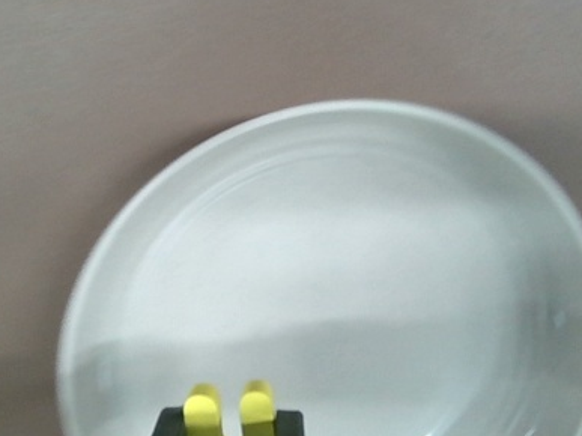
The straight-line distance between the surface at column 537, row 47 and the surface at column 143, row 164 is 14.8 centimeters.
The depth of the surface at column 352, row 399 is 23.1 centimeters.
Seen from the camera, the surface at column 209, row 65 lies at a depth of 20.1 centimeters.
From where the picture was taken, the surface at column 539, row 400 is about 23.1 centimeters away.
Relative to the camera, the surface at column 316, row 59 sits at a depth of 20.5 centimeters.
Between the surface at column 316, row 59 and the surface at column 209, row 65, the distance is 3.7 centimeters.
By my estimate, the surface at column 537, row 47 is 21.5 centimeters from the camera.
A straight line from the surface at column 352, row 399 to the surface at column 539, row 400 would be 7.4 centimeters long.
